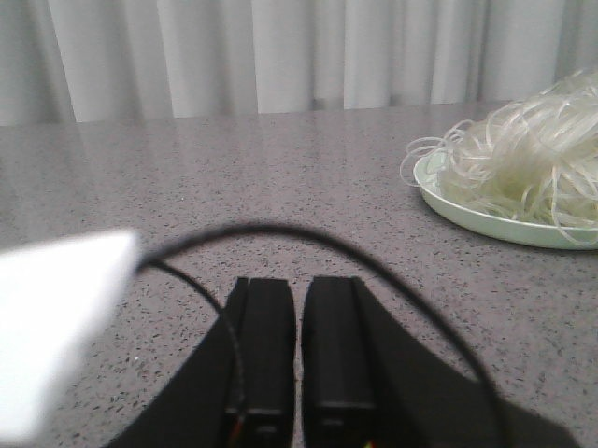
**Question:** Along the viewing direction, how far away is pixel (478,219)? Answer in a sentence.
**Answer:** I'd estimate 30.1 centimetres.

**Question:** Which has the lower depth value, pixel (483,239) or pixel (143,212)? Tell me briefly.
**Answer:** Pixel (483,239), it seems.

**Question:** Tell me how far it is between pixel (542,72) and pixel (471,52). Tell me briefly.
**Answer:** About 10.3 centimetres.

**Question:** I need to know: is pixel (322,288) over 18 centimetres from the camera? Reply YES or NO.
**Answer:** NO

